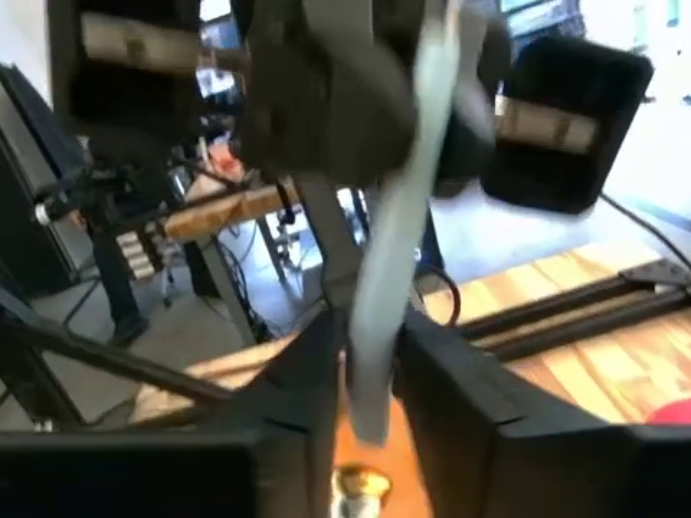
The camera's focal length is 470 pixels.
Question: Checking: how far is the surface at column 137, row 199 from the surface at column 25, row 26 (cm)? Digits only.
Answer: 303.7

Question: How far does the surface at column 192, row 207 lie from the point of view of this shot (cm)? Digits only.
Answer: 166.2

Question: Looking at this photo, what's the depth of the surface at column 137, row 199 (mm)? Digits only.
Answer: 1700

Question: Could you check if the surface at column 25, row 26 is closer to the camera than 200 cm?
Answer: No.

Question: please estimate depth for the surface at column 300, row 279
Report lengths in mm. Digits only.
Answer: 2473

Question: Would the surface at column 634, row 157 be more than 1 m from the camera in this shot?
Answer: Yes.

